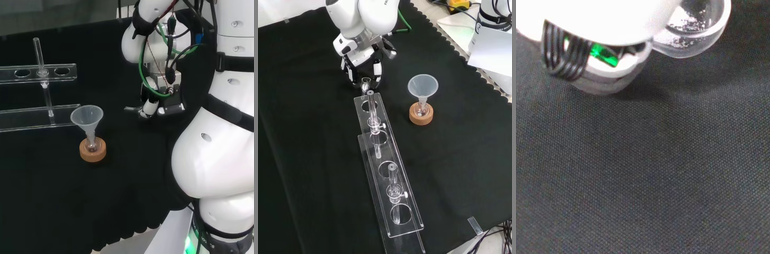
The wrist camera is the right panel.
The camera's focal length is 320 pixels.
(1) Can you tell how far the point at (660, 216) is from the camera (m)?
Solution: 0.098m
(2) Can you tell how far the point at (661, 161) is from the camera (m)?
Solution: 0.107m
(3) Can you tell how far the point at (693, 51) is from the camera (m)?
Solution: 0.129m
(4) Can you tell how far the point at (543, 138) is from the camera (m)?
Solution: 0.114m
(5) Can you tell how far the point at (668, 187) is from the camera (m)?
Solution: 0.103m
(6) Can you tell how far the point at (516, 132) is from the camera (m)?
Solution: 0.116m
